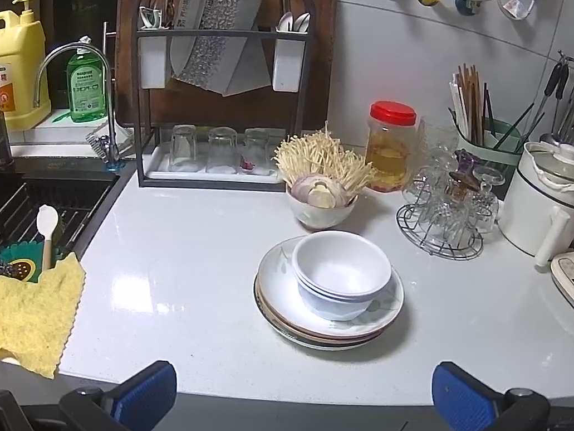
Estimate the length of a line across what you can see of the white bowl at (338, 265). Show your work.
Physical span ≈ 12.1 cm
Edge pixels: (296, 244), (384, 286)
Apparent span = √((384 − 296)² + (286 − 244)²) = 98 px
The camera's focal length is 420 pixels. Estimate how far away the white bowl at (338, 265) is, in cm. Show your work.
Depth = focal length × physical span / apparent span = 420 × 12.1 / 98 = 51.9 cm
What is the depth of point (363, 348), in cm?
51.9
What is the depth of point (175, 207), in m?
0.704
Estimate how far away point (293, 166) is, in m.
0.674
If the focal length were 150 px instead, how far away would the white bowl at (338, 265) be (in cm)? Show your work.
Depth = focal length × physical span / apparent span = 150 × 12.1 / 98 = 18.5 cm
